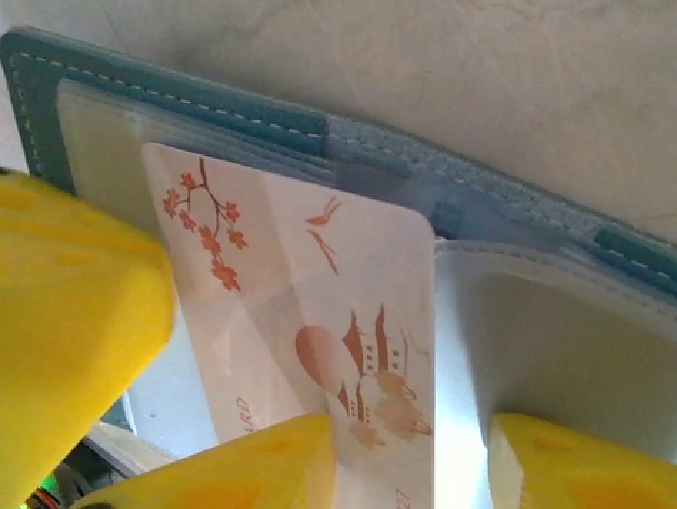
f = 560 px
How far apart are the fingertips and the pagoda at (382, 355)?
Close to 1.9 cm.

